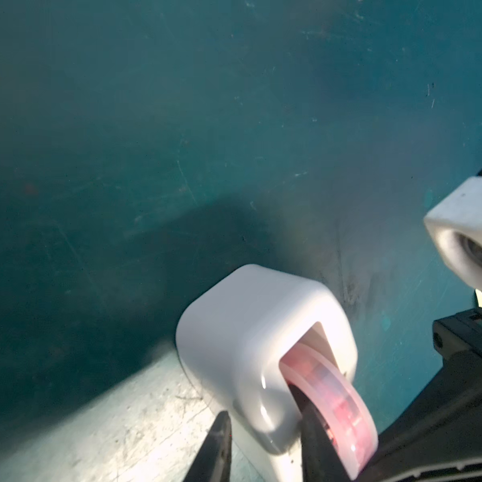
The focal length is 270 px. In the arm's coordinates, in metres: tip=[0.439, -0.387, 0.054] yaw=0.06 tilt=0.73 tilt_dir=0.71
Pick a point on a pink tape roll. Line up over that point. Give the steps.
Pink tape roll: pixel (308, 372)
Where the gripper would land: (267, 399)
Gap right in the image ~ 0.012 m
Gap up in the image ~ 0.007 m
Image right, in the arm's axes = (cos(yaw), sin(yaw)) = (cos(0.06), sin(0.06)) = (0.998, 0.060)
Image up, in the arm's axes = (-sin(yaw), cos(yaw)) = (-0.060, 0.998)
Move = gap right * image right + gap up * image up = 0.012 * (0.998, 0.060) + 0.007 * (-0.060, 0.998) = (0.012, 0.008) m
New position = tip + move = (0.439, -0.387) + (0.012, 0.008) = (0.451, -0.379) m
Distance to move = sqrt(0.012**2 + 0.008**2) = 0.014 m
Lined up to begin with (within 0.02 m)? 0.014 < 0.02, so yes
